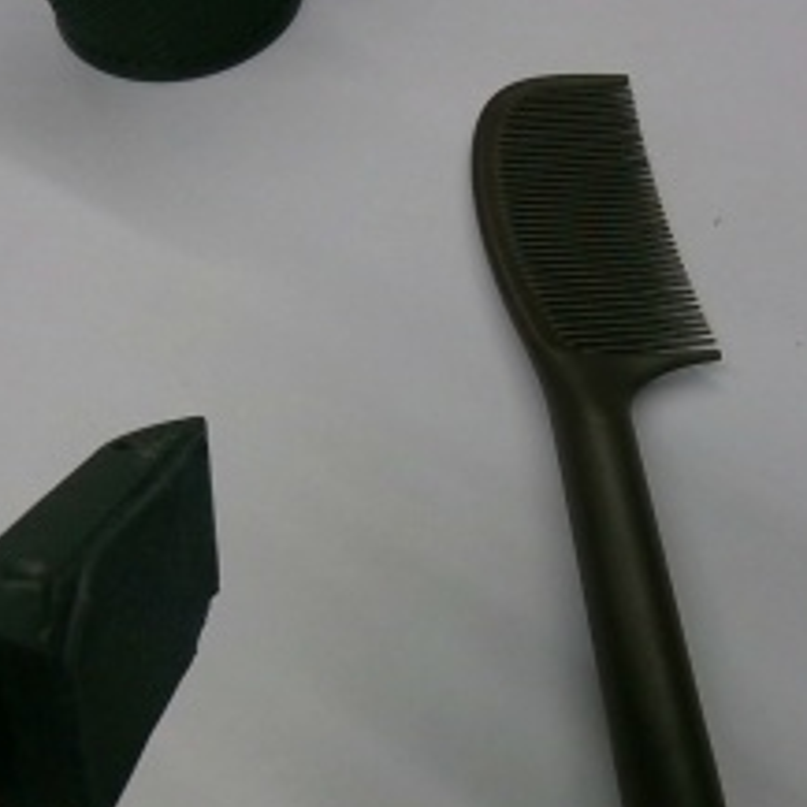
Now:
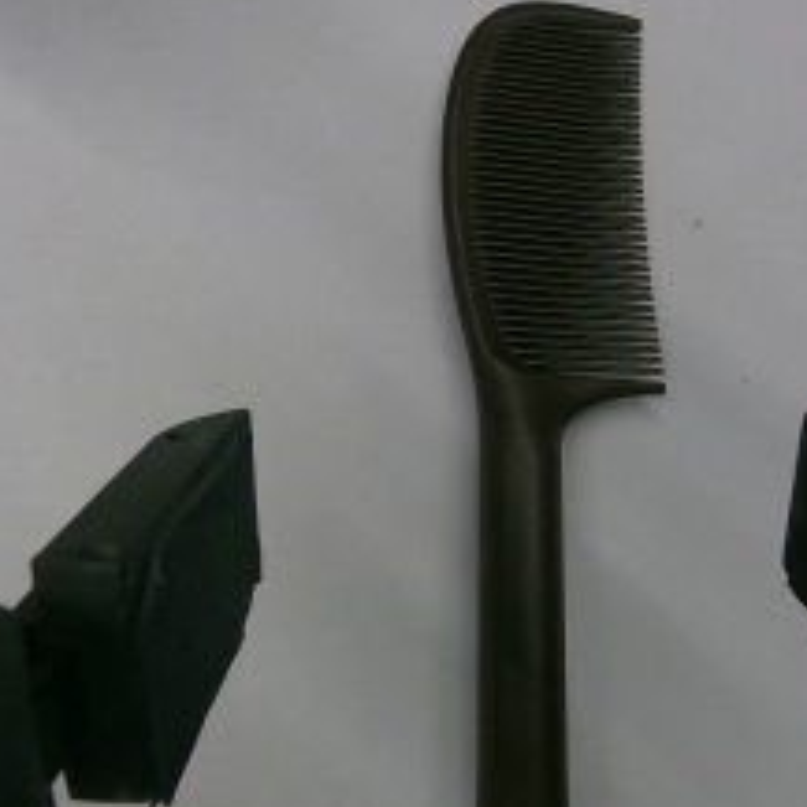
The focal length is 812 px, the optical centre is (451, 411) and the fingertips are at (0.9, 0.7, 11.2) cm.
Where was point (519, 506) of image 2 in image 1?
[601, 468]
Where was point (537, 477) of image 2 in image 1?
[611, 450]
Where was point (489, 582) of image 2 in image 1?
[584, 548]
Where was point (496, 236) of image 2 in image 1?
[534, 249]
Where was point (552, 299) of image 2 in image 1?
[596, 294]
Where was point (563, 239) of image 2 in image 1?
[596, 246]
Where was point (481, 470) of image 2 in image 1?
[558, 451]
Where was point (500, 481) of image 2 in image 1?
[578, 455]
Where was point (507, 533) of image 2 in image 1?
[594, 506]
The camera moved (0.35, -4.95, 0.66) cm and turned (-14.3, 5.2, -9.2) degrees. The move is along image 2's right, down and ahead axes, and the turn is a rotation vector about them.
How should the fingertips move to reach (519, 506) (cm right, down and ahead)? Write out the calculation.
In image 1: (601, 468)
Lens distortion: small
Without the rotation = (601, 468) rotated by (14.3, -5.2, 9.2) degrees = (532, 282)
Shift in y = 282 - 506 = -224 px
Pixels from centre = 282 - 411 = -129 px
Depth = (focal length * move down - pixels from centre * move ahead) / shift = (812 * (-4.95) - (-129) * 0.66) / (-224) = (-4019.4 - (-85.14)) / (-224) = -3934.26 / (-224) = 17.6 cm
Right of the camera = (x - centre x) * depth / focal length = (519 - 451) * 17.6 / 812 = 1.5 cm
Down from the camera = (y - centre y) * depth / focal length = (506 - 411) * 17.6 / 812 = 2.1 cm
From the fingertips = (right, down, depth) - fingertips = (1.5, 2.1, 17.6) - (0.9, 0.7, 11.2) = (0.6, 1.4, 6.4) cm
Between the fingers? no
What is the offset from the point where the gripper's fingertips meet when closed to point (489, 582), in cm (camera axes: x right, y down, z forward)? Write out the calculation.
In image 1: (584, 548)
Lens distortion: small
Without the rotation = (584, 548) rotated by (14.3, -5.2, 9.2) degrees = (501, 357)
Shift in y = 357 - 582 = -225 px
Pixels from centre = 357 - 411 = -54 px
Depth = (focal length * move down - pixels from centre * move ahead) / shift = (812 * (-4.95) - (-54) * 0.66) / (-225) = (-4019.4 - (-35.64)) / (-225) = -3983.76 / (-225) = 17.7 cm
Right of the camera = (x - centre x) * depth / focal length = (489 - 451) * 17.7 / 812 = 0.8 cm
Down from the camera = (y - centre y) * depth / focal length = (582 - 411) * 17.7 / 812 = 3.7 cm
From the fingertips = (right, down, depth) - fingertips = (0.8, 3.7, 17.7) - (0.9, 0.7, 11.2) = (-0.1, 3.0, 6.5) cm
Between the fingers? no
